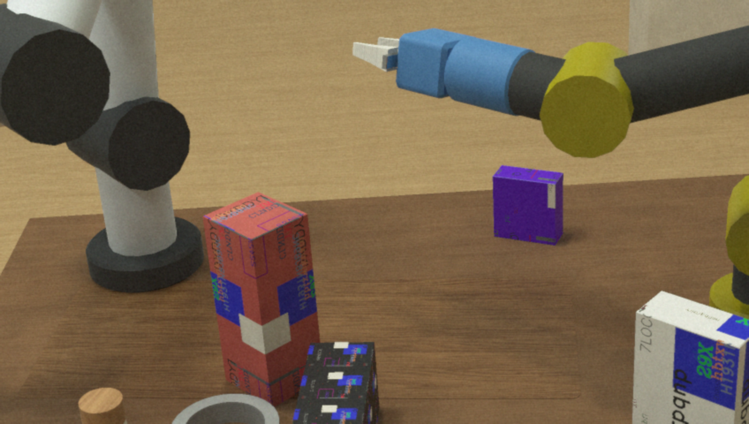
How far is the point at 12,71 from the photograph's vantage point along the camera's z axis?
1073 mm

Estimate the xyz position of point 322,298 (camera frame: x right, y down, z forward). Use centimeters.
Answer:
(-5.8, 9.7, 142.5)

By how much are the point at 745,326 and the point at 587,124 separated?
0.762 ft

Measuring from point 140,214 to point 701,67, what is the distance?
65.7 cm

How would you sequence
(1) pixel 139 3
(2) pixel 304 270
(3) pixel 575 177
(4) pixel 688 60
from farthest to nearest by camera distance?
(3) pixel 575 177, (1) pixel 139 3, (2) pixel 304 270, (4) pixel 688 60

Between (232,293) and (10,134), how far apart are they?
2693mm

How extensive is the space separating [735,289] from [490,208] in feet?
1.25

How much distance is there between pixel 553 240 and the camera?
149.6cm

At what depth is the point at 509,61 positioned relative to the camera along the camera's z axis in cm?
117.7

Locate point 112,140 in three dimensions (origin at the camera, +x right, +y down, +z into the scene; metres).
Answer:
(-0.283, -0.078, 1.368)

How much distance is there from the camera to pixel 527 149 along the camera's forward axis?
3391mm

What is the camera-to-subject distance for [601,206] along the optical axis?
5.190 feet

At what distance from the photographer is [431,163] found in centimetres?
335.1

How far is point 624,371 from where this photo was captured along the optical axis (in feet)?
4.13

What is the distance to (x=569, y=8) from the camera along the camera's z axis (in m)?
4.43

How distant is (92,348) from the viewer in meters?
1.36

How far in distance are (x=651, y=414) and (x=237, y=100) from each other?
9.543 feet

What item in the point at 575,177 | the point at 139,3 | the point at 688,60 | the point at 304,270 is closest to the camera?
the point at 688,60

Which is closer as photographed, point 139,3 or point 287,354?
point 287,354

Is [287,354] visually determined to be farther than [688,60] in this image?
Yes

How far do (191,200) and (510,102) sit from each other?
2150 millimetres

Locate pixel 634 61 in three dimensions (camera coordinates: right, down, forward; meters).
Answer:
(0.233, -0.135, 1.135)

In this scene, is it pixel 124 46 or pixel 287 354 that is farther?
pixel 124 46
